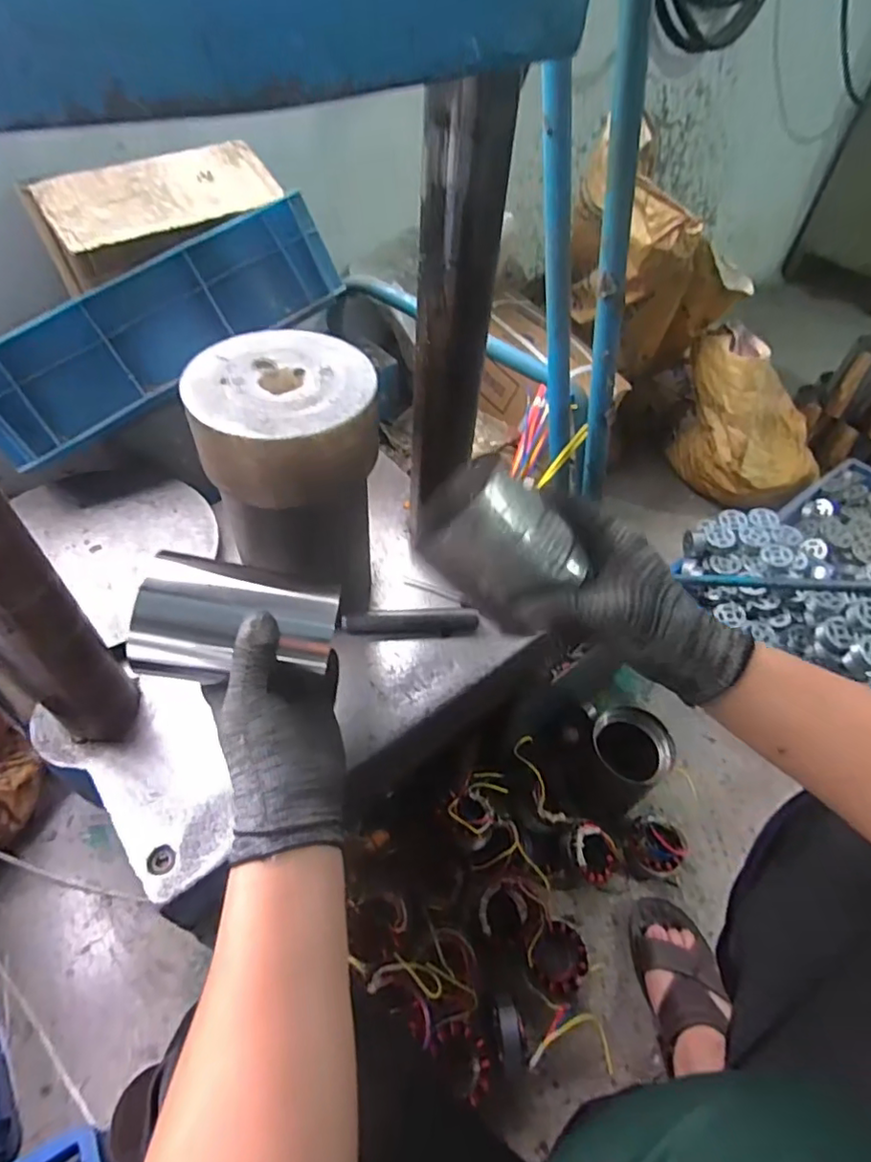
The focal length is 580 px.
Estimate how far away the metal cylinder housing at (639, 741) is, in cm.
88.7
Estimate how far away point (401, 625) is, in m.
0.602
